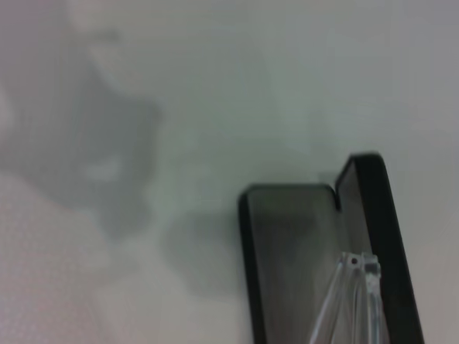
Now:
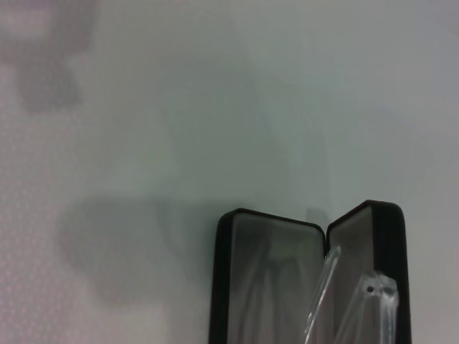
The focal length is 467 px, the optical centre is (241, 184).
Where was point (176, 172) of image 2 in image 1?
[208, 167]
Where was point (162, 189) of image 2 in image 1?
[198, 183]
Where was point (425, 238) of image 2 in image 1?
[449, 184]
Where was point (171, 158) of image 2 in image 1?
[202, 157]
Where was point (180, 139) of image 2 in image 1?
[207, 140]
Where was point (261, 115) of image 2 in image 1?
[273, 105]
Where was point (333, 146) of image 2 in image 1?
[344, 118]
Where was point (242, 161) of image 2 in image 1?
[263, 148]
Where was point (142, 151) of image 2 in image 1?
[177, 156]
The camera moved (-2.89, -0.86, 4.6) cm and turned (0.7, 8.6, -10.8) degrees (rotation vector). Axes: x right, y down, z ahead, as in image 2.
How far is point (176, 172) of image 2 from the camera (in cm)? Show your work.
Match in image 1: (208, 167)
Lens distortion: small
With the camera's turn undone = (208, 167) rotated by (-0.7, -8.6, 10.8) degrees = (140, 160)
Disparity in x = 140 - 176 = -36 px
Pixels from centre = 140 - 241 = -101 px
Depth = (focal length · move right - pixels from centre · move ahead) / disparity = (467 · (-2.89) - (-101) · 4.6) / (-36) = (-1349.63 - (-464.6)) / (-36) = -885.03 / (-36) = 24.6 cm
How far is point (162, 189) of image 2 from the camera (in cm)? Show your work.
Match in image 1: (198, 183)
Lens distortion: small
With the camera's turn undone = (198, 183) rotated by (-0.7, -8.6, 10.8) degrees = (127, 174)
Disparity in x = 127 - 162 = -35 px
Pixels from centre = 127 - 241 = -114 px
Depth = (focal length · move right - pixels from centre · move ahead) / disparity = (467 · (-2.89) - (-114) · 4.6) / (-35) = (-1349.63 - (-524.4)) / (-35) = -825.23 / (-35) = 23.6 cm
